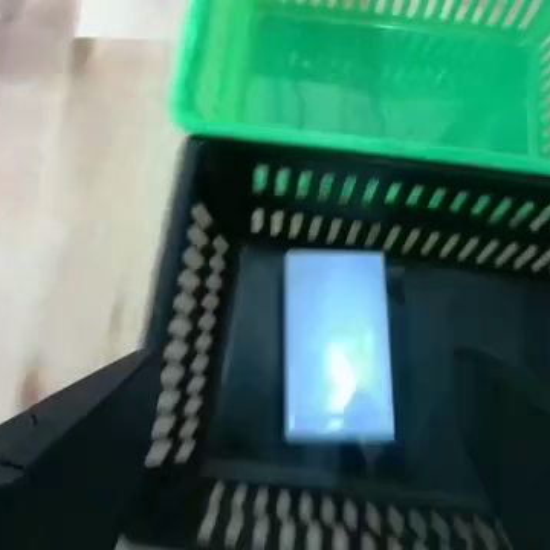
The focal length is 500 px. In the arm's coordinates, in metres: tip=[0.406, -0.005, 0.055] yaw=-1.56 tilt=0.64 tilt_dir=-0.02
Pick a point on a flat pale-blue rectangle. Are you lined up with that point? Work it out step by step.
Flat pale-blue rectangle: pixel (338, 367)
Spot straight below the gripper: (290, 386)
Offset right in the image ≈ 0.015 m
Offset up in the image ≈ 0.006 m
Image right, in the arm's axes = (cos(yaw), sin(yaw)) = (cos(-1.56), sin(-1.56)) = (0.011, -1.000)
Image up, in the arm's axes = (-sin(yaw), cos(yaw)) = (1.000, 0.011)
Move = offset right × image right + offset up × image up = 0.015 × (0.011, -1.000) + 0.006 × (1.000, 0.011) = (0.006, -0.015) m
Target = tip + move = (0.406, -0.005) + (0.006, -0.015) = (0.412, -0.020) m
Distance to move = √(0.006² + (-0.015)²) = 0.016 m
Lined up (within 0.02 m)? 0.016 < 0.02, so yes
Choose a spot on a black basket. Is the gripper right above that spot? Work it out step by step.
Black basket: pixel (177, 330)
Spot straight below the gripper: (290, 386)
Offset right in the image ≈ -0.034 m
Offset up in the image ≈ 0.013 m
Image right, in the arm's axes = (cos(yaw), sin(yaw)) = (cos(-1.56), sin(-1.56)) = (0.011, -1.000)
Image up, in the arm's axes = (-sin(yaw), cos(yaw)) = (1.000, 0.011)
Move = offset right × image right + offset up × image up = -0.034 × (0.011, -1.000) + 0.013 × (1.000, 0.011) = (0.013, 0.034) m
Target = tip + move = (0.406, -0.005) + (0.013, 0.034) = (0.419, 0.029) m
Distance to move = √(0.013² + 0.034²) = 0.036 m
Lined up (within 0.02 m)? 0.036 ≥ 0.02, so no
